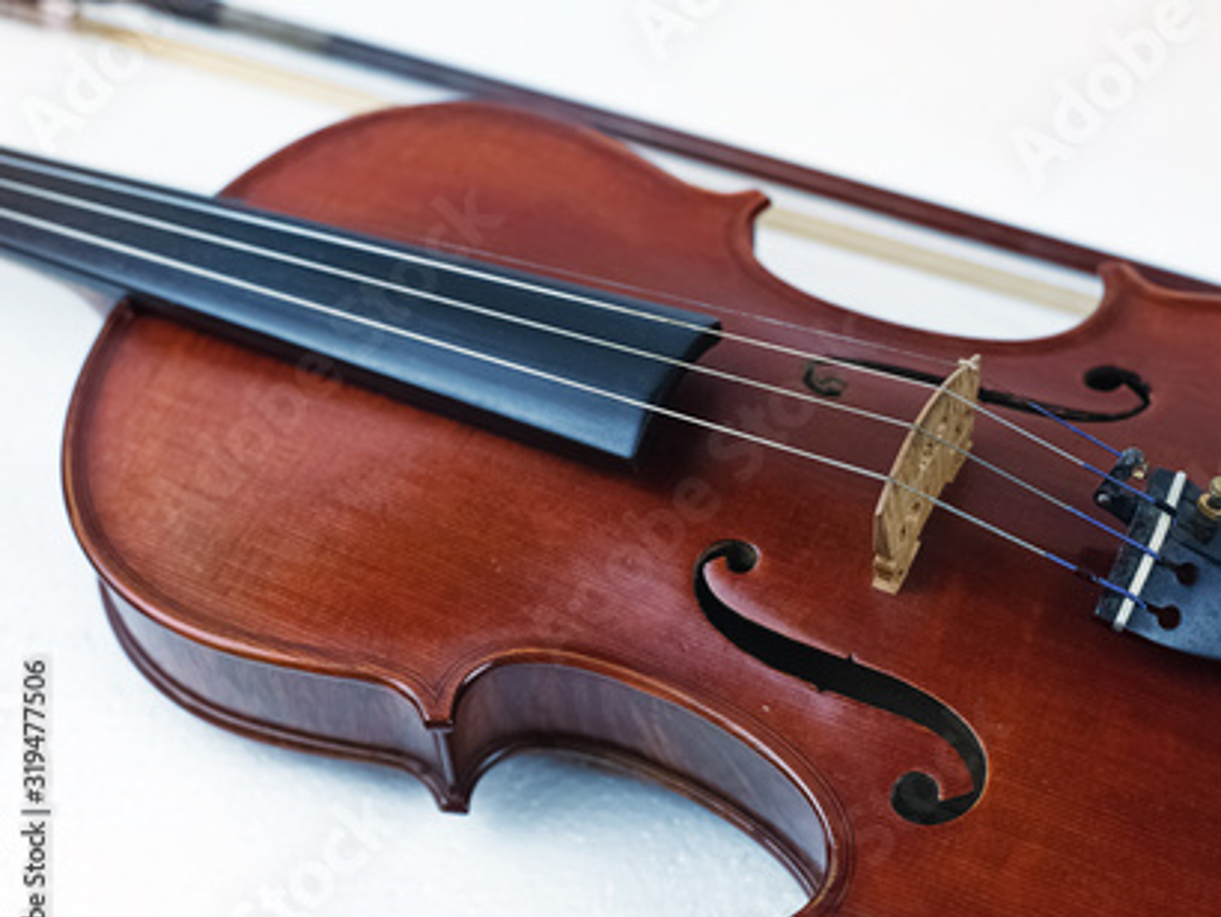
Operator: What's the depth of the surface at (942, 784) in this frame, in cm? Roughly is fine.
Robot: around 28 centimeters
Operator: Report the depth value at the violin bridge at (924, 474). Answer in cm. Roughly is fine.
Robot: around 30 centimeters
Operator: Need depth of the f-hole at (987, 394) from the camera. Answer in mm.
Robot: around 328 millimeters
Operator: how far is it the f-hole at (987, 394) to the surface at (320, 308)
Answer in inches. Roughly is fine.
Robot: around 5 inches
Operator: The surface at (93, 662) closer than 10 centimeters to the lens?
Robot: no
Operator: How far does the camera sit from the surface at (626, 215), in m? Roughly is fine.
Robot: around 0.36 meters
